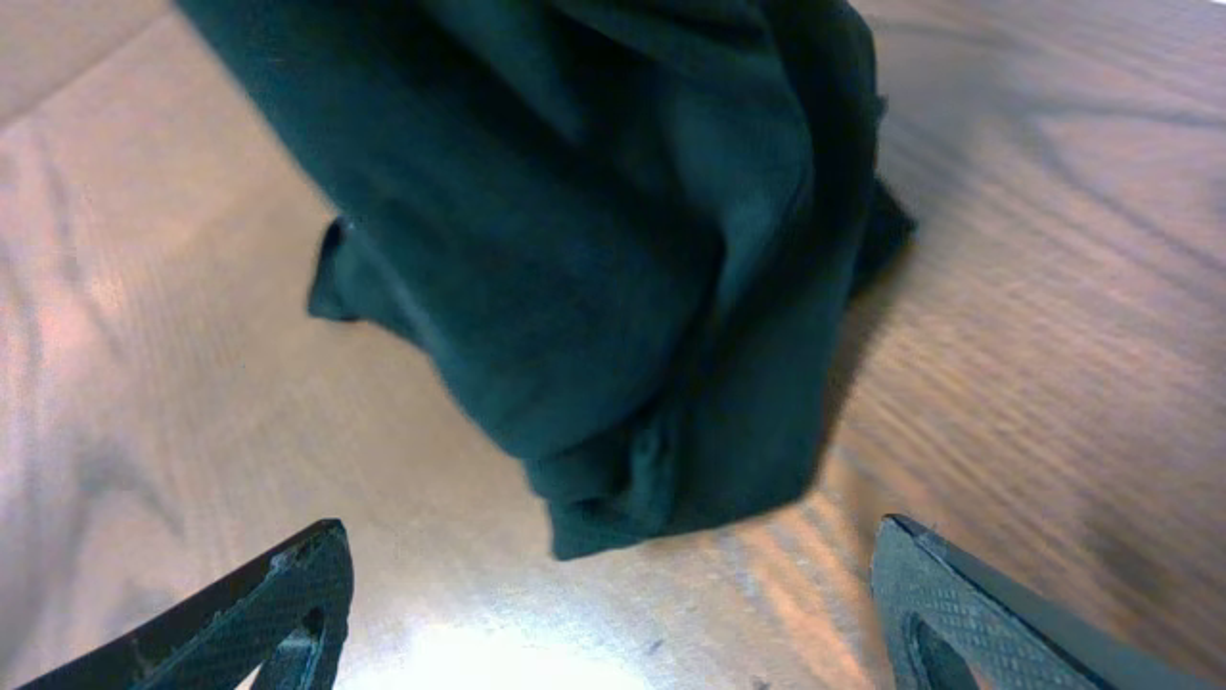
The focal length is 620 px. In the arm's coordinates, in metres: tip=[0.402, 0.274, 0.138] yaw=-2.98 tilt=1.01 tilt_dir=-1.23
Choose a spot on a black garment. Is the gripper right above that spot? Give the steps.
Black garment: pixel (644, 336)
Going straight down, the gripper lands at: (727, 660)
Gap right in the picture ≈ -0.003 m
Gap up in the picture ≈ 0.073 m
Picture right, in the arm's axes = (cos(yaw), sin(yaw)) = (cos(-2.98), sin(-2.98)) = (-0.987, -0.161)
Picture up, in the arm's axes = (-sin(yaw), cos(yaw)) = (0.161, -0.987)
Move = gap right × picture right + gap up × picture up = -0.003 × (-0.987, -0.161) + 0.073 × (0.161, -0.987) = (0.015, -0.072) m
Goal = tip + move = (0.402, 0.274) + (0.015, -0.072) = (0.417, 0.202) m
Length of the move = √(0.015² + (-0.072)²) = 0.074 m
Lined up (within 0.02 m)? 0.074 ≥ 0.02, so no
